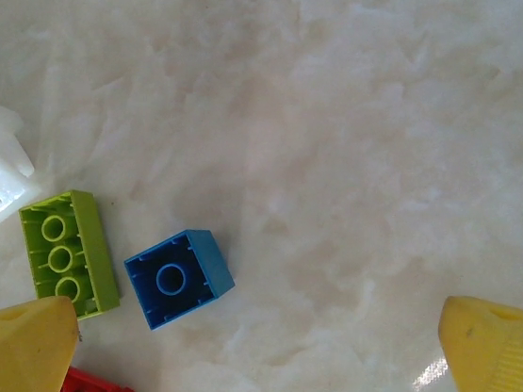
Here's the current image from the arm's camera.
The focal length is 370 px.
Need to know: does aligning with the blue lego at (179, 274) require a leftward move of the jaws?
yes
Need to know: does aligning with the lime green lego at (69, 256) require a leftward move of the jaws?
yes
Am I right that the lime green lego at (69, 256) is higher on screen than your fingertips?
Yes.
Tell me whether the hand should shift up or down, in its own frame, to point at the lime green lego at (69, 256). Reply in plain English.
In gripper coordinates, the vertical direction toward the lime green lego at (69, 256) is down.
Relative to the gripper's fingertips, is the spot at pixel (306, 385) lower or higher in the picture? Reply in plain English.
In the picture, the spot at pixel (306, 385) appears lower than the gripper's fingertips.
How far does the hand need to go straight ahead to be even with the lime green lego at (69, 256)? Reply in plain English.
In the pointing direction, the distance still to close between the jaws and the lime green lego at (69, 256) is 0.088 m.
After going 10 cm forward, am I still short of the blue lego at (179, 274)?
no
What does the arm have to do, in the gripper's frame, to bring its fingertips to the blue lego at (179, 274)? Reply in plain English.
Using the gripper's own axes, the move from the fingertips to the blue lego at (179, 274) is 0.035 m left, 0.039 m down and 0.061 m forward.
